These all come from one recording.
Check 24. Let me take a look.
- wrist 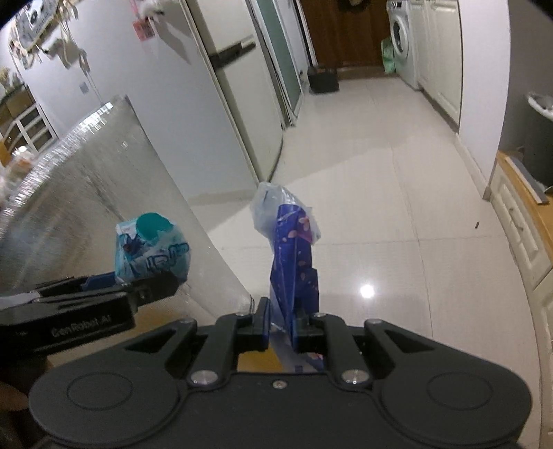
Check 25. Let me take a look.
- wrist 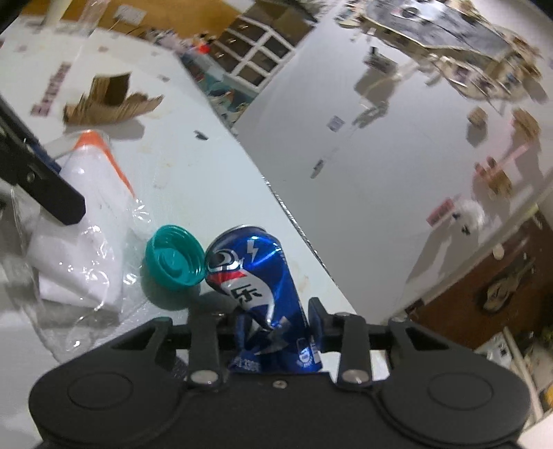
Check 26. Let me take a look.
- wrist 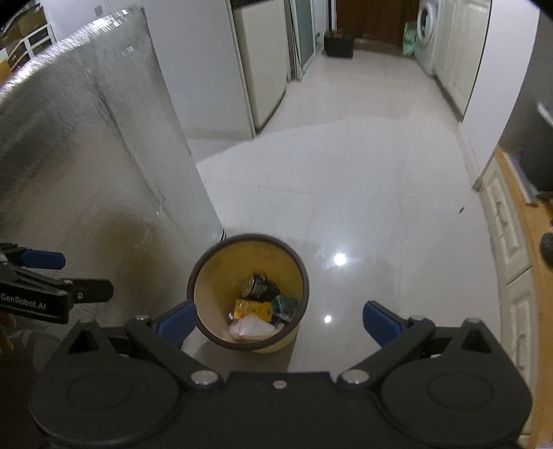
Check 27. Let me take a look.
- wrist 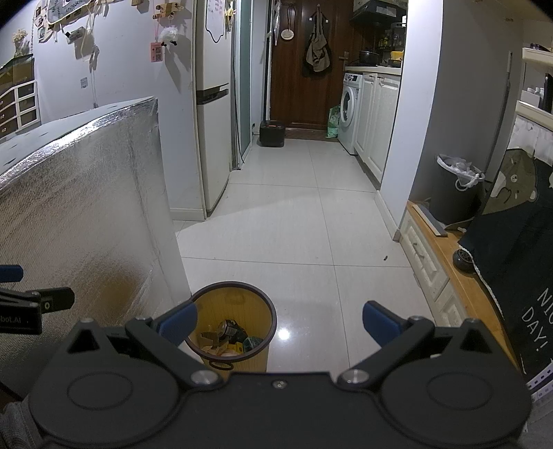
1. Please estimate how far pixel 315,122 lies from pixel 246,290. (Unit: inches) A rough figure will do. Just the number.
111
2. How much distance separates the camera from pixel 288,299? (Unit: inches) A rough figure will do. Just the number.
40
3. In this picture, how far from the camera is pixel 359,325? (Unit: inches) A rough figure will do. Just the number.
36
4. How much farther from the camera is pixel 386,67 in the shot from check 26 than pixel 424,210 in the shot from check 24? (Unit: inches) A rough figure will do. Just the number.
28
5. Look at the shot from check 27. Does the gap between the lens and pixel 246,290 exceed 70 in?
nope
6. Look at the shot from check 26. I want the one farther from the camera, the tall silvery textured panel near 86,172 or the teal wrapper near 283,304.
teal wrapper
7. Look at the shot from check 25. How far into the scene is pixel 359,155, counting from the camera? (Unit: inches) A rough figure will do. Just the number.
33
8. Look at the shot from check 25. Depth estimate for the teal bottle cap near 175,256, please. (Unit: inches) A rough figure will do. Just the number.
7
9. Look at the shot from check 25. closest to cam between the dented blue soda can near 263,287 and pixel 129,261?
dented blue soda can near 263,287
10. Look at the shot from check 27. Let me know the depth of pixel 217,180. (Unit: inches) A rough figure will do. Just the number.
59
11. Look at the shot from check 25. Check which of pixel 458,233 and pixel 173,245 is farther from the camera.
pixel 458,233
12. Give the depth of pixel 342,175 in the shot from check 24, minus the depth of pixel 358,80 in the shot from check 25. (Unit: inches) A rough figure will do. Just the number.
15
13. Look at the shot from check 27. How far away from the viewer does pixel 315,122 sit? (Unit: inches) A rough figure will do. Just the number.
117
